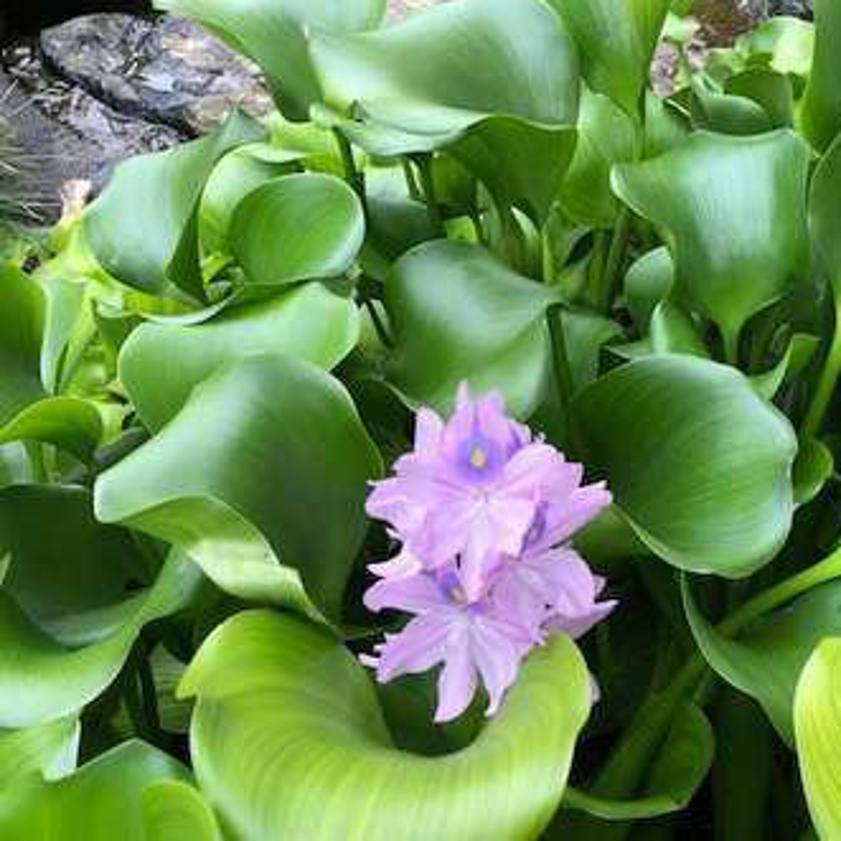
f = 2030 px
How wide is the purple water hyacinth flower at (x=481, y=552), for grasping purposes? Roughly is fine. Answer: Looks like 105 mm.
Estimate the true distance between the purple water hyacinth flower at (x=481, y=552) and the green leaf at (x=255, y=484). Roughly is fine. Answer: Just about 129 mm.
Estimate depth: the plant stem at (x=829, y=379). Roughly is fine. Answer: That's 1022 mm.
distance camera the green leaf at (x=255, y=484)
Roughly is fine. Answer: I'd estimate 940 mm.
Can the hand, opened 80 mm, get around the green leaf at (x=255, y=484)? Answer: No.
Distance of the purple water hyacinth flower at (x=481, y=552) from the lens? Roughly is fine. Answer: Its depth is about 868 mm.
